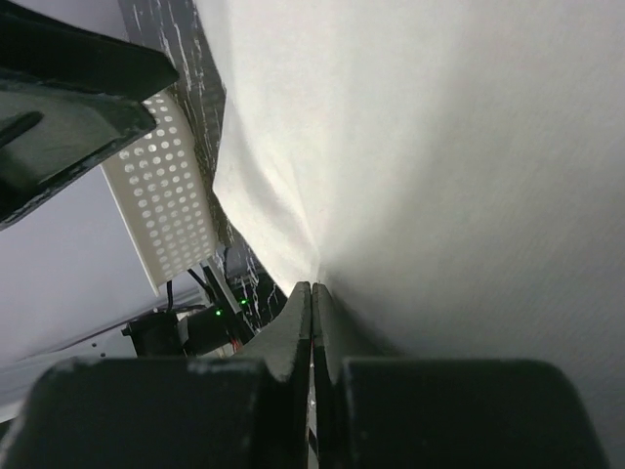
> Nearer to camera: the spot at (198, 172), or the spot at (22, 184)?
spot at (22, 184)
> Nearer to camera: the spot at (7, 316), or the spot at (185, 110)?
spot at (185, 110)
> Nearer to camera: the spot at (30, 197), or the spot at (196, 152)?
spot at (30, 197)
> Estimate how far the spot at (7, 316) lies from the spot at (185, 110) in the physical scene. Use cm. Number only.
62.2
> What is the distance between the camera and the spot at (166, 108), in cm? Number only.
36.0
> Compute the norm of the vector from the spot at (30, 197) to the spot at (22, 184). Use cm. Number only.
0.6
